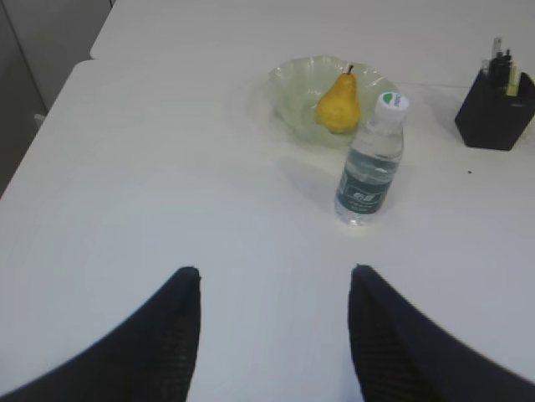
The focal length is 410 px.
<question>On which side, left or right, of the fingers is the cap?</question>
<answer>Right.</answer>
<question>left or right of the jaws: the bottle</question>
<answer>Right.</answer>
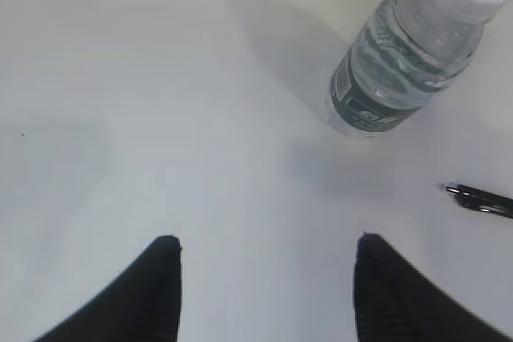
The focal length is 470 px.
<question>On which side, left or right, of the fingers is the bottle at (418, 41)?</question>
<answer>Right.</answer>
<question>left or right of the jaws: the black pen at (474, 198)</question>
<answer>Right.</answer>
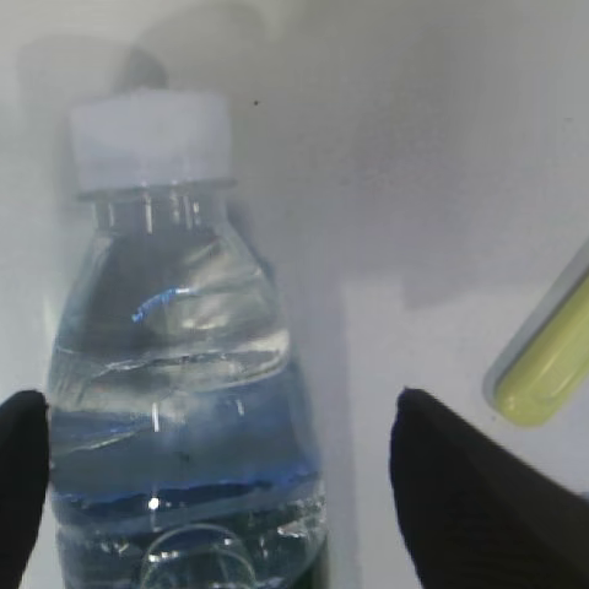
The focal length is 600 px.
<question>On which side, left or right, of the fingers is the cap at (144, 138)?</question>
<answer>Left.</answer>
